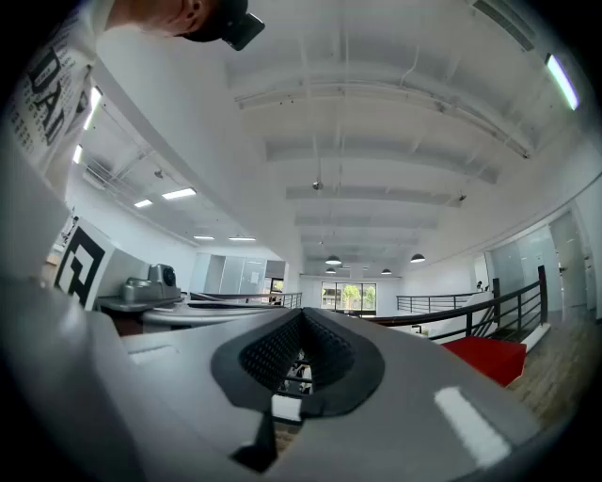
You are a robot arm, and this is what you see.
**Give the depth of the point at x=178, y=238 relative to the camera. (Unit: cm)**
~558.4 cm

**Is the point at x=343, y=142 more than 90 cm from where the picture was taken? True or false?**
true

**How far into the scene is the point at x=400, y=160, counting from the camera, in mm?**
~2144 mm

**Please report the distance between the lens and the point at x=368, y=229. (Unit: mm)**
~5191 mm

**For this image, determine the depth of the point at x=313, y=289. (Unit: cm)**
~755.4 cm

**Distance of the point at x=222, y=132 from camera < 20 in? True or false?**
false

